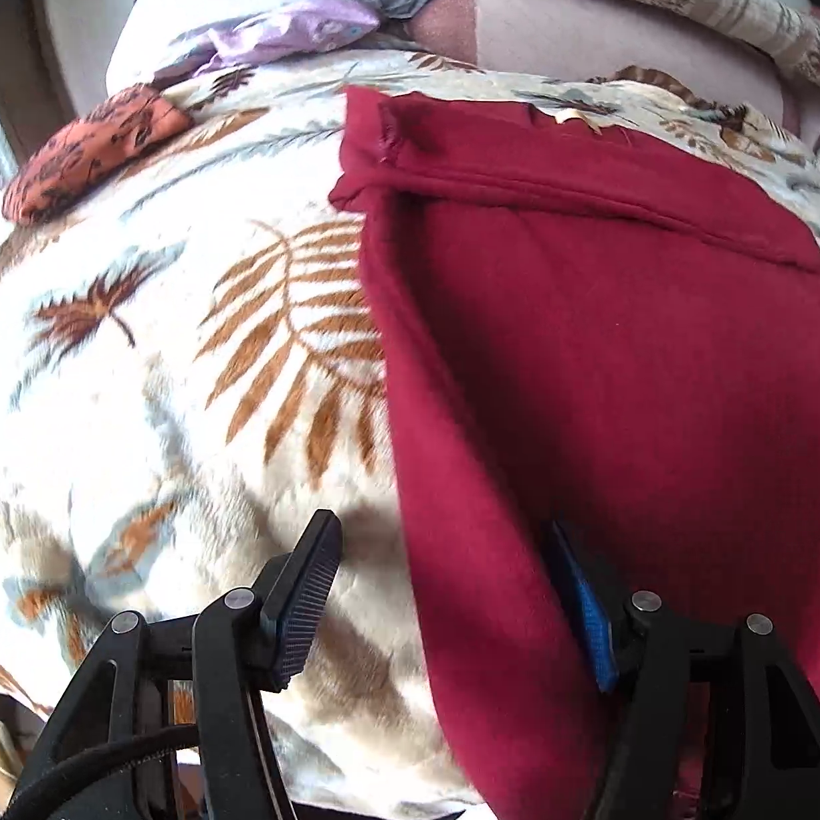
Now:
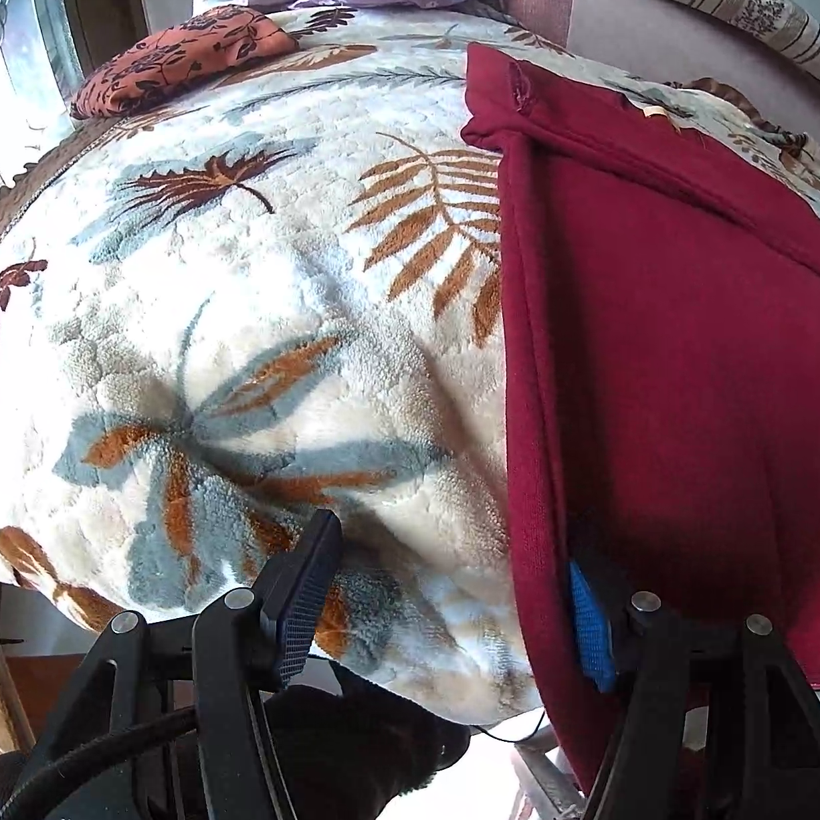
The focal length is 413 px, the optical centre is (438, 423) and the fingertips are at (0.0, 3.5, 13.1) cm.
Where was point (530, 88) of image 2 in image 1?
[396, 130]
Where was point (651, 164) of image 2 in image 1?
[550, 185]
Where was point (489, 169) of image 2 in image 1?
[354, 240]
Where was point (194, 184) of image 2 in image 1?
[76, 318]
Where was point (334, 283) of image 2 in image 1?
[177, 432]
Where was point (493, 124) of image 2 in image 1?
[358, 183]
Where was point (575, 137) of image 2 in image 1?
[454, 175]
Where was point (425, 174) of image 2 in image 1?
[278, 267]
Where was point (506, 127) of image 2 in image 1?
[370, 184]
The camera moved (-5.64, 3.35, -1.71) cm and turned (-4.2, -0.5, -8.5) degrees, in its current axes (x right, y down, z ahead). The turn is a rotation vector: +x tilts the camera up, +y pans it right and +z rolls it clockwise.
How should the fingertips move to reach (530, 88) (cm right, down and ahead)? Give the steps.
Same point in image 1: (396, 130)
Lens distortion: too large to triangulate
Depth: about 19.6 cm
Right of the camera: about 6.0 cm
Down from the camera: about -21.6 cm
From the fingertips = (right, down, depth) - fingertips = (6.0, -21.6, 19.6) - (0.0, 3.5, 13.1) = (6.0, -25.1, 6.5) cm
Between the fingers? no
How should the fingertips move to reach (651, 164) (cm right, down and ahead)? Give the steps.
Same point in image 1: (550, 185)
Lens distortion: too large to triangulate
Depth: about 21.1 cm
Right of the camera: about 14.4 cm
Down from the camera: about -17.5 cm
From the fingertips = (right, down, depth) - fingertips = (14.4, -17.5, 21.1) - (0.0, 3.5, 13.1) = (14.4, -21.0, 8.0) cm
Between the fingers? no
